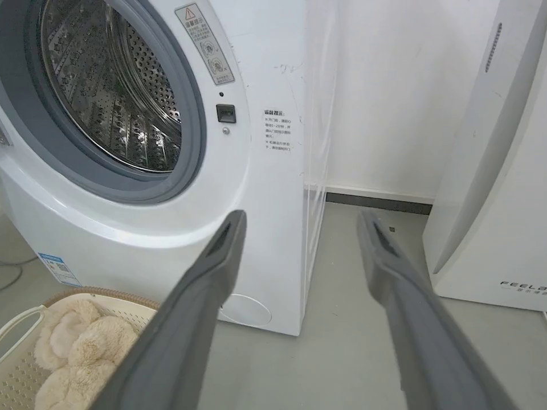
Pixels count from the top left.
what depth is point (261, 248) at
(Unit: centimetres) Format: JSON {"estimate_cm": 43.9}
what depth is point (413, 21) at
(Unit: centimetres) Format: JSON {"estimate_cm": 61.4}
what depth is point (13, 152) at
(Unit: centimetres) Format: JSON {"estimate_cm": 50.0}
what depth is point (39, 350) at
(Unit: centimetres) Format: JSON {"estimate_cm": 47.5}
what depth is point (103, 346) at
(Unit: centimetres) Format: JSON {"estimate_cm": 49.0}
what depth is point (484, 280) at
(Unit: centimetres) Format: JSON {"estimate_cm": 56.4}
